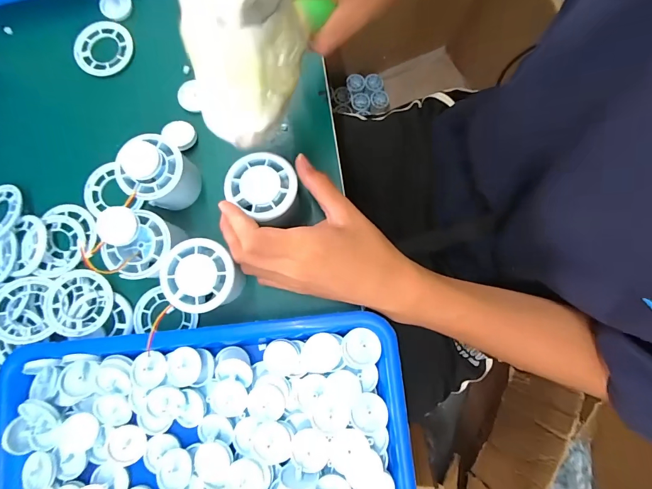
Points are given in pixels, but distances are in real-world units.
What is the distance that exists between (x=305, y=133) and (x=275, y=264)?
197mm

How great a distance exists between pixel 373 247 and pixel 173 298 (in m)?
0.160

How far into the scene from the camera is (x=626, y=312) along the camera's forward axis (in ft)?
0.897

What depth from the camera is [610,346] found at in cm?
29.5

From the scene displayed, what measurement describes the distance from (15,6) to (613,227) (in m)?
0.593

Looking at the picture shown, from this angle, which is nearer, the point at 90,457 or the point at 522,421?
the point at 90,457

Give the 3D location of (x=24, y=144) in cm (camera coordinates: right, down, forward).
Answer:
(-29.4, -9.7, 34.9)

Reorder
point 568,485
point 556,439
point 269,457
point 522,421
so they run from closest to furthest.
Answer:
point 269,457, point 556,439, point 522,421, point 568,485

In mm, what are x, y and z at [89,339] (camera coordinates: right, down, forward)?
(-200, 80, 302)

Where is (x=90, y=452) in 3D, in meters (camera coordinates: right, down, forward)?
(-0.198, 0.175, 0.300)

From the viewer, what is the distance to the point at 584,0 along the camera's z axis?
244 mm

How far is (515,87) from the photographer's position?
31.6cm

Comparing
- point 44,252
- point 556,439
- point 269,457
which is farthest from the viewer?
point 556,439

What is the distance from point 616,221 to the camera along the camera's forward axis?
0.873ft

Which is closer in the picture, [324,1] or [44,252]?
[324,1]

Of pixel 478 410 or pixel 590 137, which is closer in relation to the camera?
pixel 590 137

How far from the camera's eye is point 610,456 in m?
0.893

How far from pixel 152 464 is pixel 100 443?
0.158 feet

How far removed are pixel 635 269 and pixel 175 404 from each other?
0.377 metres

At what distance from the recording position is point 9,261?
32.3 centimetres

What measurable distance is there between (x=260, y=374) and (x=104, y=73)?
332 mm

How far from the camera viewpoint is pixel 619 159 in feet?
0.811

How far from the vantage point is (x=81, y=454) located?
29.6 cm
